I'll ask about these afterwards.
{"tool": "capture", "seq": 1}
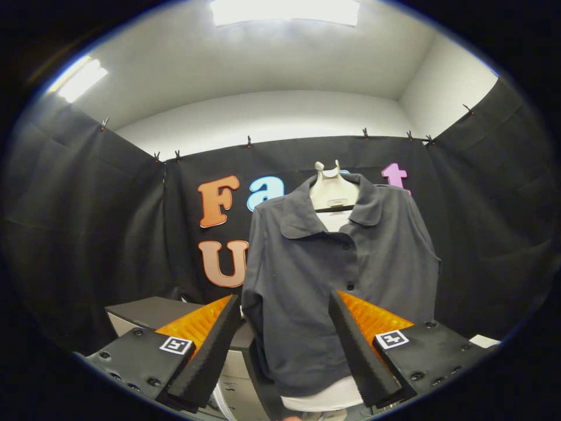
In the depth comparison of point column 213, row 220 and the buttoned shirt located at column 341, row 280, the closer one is the buttoned shirt located at column 341, row 280.
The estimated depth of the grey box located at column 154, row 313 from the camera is 0.463 m.
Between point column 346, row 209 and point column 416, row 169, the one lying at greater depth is point column 416, row 169.
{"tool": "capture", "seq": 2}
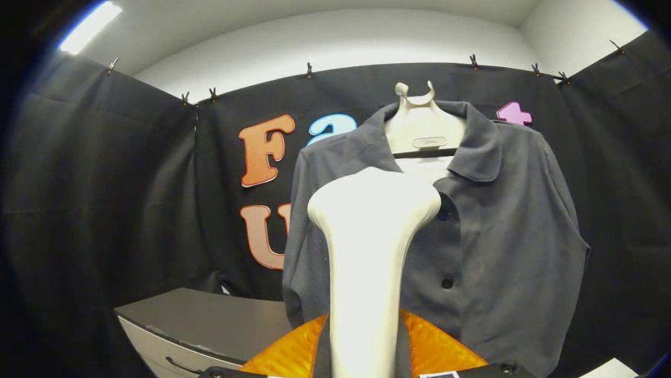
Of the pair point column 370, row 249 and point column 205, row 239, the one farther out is point column 205, row 239.
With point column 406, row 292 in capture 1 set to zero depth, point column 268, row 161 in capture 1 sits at 0.920 m.
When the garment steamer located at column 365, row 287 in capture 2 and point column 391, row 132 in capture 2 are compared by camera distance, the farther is point column 391, row 132 in capture 2.
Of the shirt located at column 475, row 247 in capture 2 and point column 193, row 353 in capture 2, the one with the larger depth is point column 193, row 353 in capture 2.
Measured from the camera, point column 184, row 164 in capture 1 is 1.313 m away.
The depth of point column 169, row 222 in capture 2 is 0.986 m.
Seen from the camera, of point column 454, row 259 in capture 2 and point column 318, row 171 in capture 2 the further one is point column 318, row 171 in capture 2.
